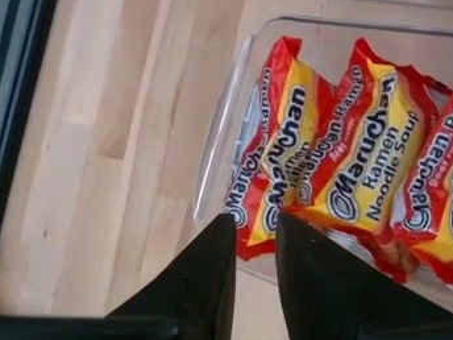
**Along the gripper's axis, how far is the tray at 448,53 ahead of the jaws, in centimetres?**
Roughly 22.6 centimetres ahead of the tips.

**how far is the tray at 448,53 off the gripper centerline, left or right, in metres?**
0.164 metres right, more or less.

